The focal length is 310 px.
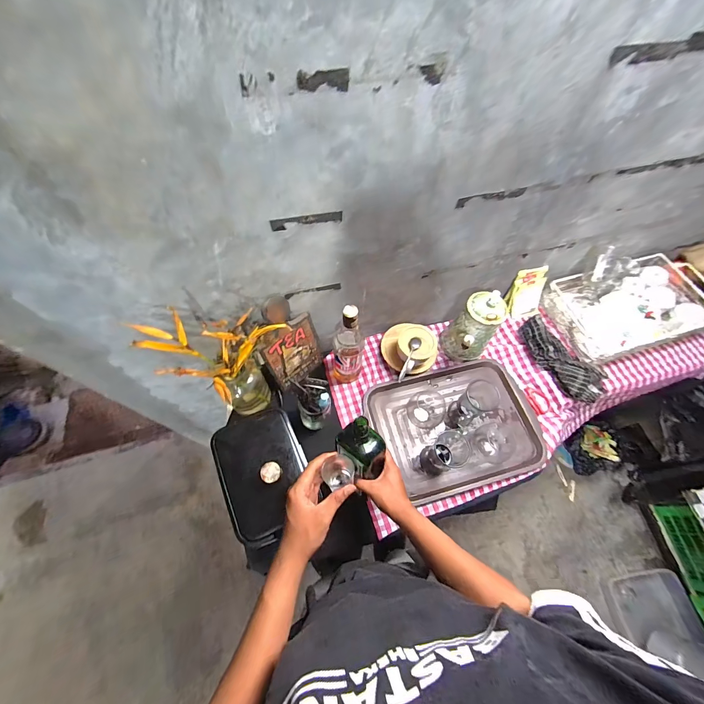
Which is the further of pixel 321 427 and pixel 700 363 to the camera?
pixel 700 363

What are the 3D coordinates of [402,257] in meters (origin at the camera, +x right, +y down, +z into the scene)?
(0.107, -0.201, 0.660)

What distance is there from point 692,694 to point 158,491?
1.69 m

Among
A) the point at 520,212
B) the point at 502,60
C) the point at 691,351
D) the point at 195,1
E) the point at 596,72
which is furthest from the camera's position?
the point at 691,351

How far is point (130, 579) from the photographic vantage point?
123.2 cm

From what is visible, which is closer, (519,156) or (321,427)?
(519,156)

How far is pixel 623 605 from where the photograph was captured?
1.24m

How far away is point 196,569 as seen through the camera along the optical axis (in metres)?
1.26

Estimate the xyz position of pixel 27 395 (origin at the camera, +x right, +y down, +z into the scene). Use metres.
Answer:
(-1.995, 0.266, 1.906)

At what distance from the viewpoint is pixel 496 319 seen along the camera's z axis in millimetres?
734

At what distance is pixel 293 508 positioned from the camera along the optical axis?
0.42 metres

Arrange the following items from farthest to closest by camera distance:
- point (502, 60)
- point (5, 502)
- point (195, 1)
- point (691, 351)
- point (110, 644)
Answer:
point (5, 502) > point (110, 644) > point (691, 351) > point (502, 60) > point (195, 1)

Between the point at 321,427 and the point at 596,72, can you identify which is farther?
the point at 321,427

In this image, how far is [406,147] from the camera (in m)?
0.45

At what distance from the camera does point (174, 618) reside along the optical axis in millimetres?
1185

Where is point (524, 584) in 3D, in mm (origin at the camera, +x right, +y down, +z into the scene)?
(704, 948, 1263)

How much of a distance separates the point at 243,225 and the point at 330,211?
0.14 m

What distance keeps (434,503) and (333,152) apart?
734mm

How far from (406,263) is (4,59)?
59.4 cm

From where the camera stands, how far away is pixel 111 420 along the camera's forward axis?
168.9 centimetres

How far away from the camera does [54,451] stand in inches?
65.11

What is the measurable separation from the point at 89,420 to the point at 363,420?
185.7cm

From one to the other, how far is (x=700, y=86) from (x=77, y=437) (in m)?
2.47
